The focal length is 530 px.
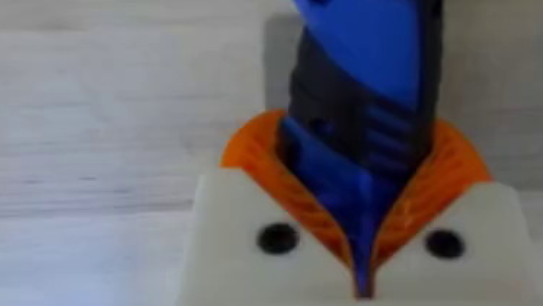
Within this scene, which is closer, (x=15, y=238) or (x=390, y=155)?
(x=390, y=155)

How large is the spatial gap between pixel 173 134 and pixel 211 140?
0.01 m

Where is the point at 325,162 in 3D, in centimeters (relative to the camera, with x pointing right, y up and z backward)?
(1.7, -0.3, -16.7)

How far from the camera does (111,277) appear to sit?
29.0cm

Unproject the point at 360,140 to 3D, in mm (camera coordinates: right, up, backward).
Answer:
(27, 4, -162)

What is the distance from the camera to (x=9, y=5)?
0.20 m

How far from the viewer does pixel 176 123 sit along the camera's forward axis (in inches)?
8.81

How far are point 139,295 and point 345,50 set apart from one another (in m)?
0.19

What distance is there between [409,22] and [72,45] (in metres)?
0.12

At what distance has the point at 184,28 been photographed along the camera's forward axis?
19.6 centimetres

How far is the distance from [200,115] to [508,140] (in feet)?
0.42

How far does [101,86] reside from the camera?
21.6 centimetres

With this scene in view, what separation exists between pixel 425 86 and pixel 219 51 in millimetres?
81

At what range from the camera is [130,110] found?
0.22 m

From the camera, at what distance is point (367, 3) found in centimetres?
15.4

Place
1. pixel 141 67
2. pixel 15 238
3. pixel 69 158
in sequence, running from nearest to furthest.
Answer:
pixel 141 67 → pixel 69 158 → pixel 15 238

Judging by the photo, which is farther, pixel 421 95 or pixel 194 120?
pixel 194 120

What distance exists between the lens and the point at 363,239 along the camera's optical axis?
0.543 feet

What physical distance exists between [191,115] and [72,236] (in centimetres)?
9.6

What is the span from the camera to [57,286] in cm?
29.7

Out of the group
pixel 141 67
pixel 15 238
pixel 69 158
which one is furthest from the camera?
pixel 15 238

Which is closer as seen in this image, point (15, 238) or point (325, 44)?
point (325, 44)

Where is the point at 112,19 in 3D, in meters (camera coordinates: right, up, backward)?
(-0.056, 0.048, -0.197)
